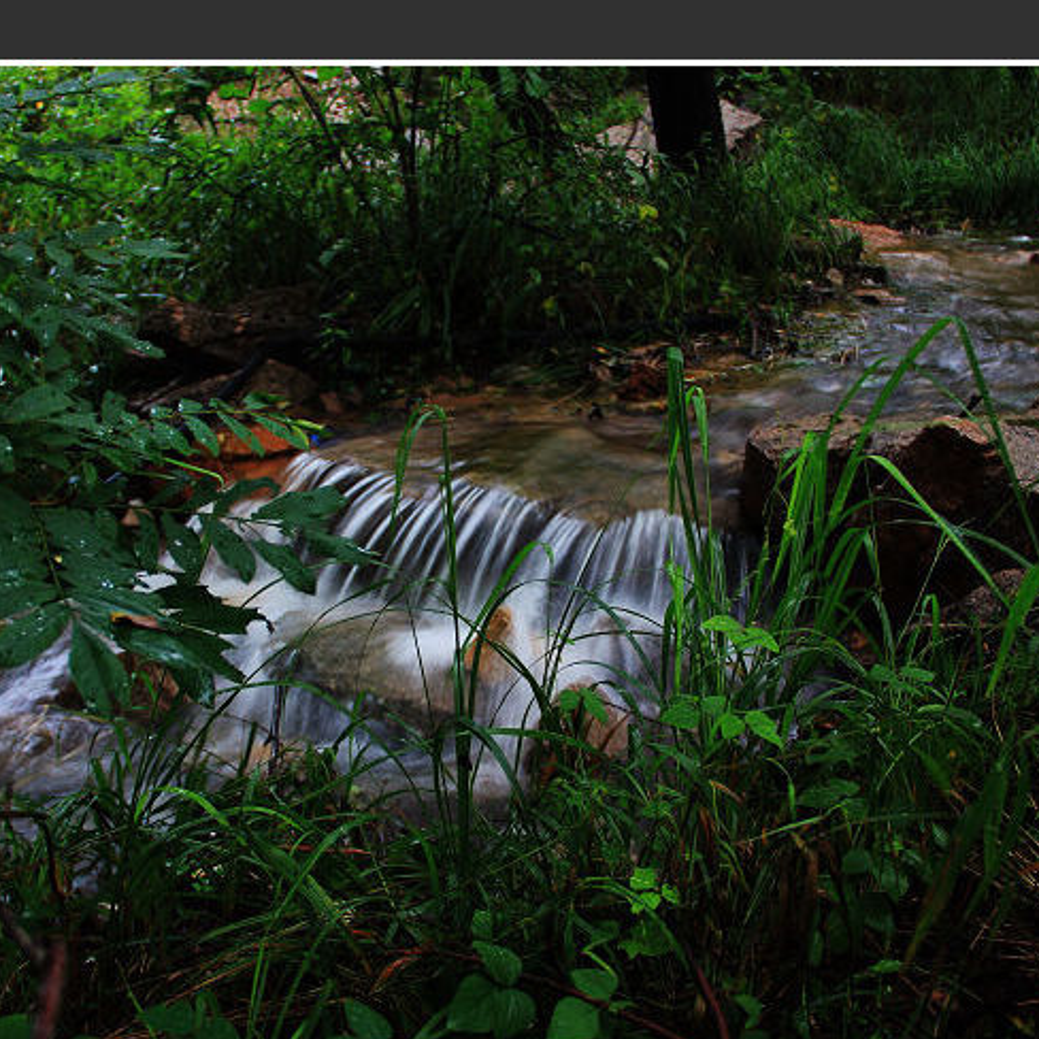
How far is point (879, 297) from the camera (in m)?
5.121
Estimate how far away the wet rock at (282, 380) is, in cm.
442.2
